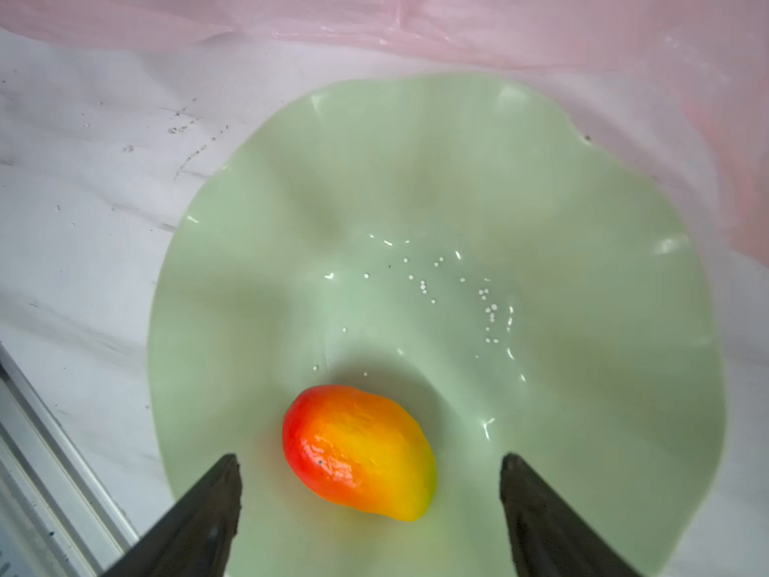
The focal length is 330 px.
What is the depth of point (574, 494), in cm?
14.0
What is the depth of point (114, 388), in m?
0.230
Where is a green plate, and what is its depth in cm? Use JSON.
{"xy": [441, 183], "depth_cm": 15.6}
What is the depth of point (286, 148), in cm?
14.7
